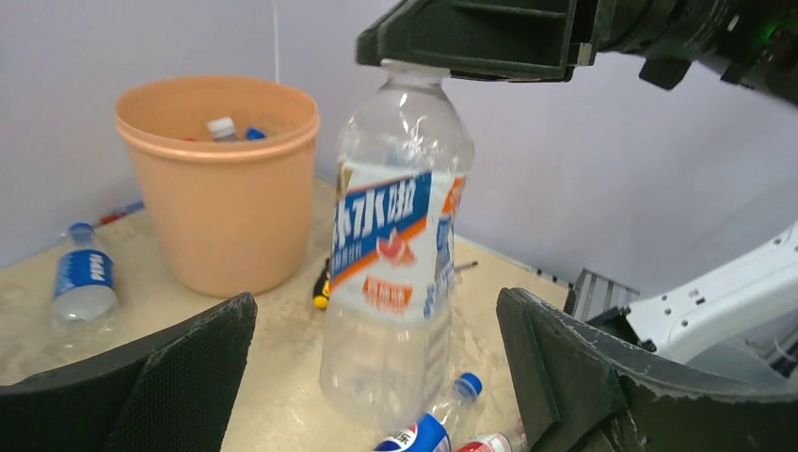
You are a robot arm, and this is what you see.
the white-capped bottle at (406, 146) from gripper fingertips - 6 cm.
